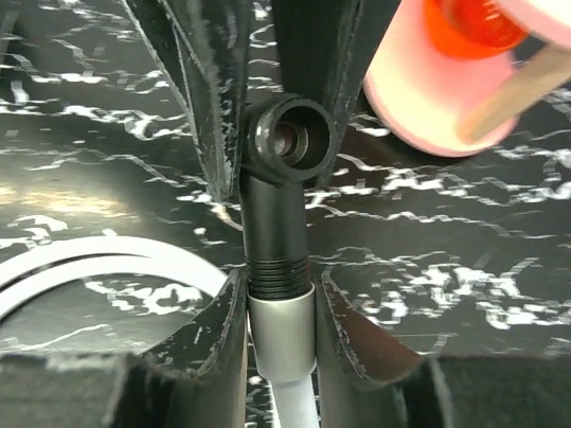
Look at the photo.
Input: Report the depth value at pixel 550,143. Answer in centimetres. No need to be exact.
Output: Close to 48 cm.
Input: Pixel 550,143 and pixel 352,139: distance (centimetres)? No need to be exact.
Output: I get 25 cm.
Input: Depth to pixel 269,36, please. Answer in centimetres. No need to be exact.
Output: Looks like 44 cm.
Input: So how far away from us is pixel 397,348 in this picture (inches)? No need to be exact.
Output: Maybe 3 in.
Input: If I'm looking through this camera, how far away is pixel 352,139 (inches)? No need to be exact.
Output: I'd estimate 17 in.
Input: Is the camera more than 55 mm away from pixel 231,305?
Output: Yes.
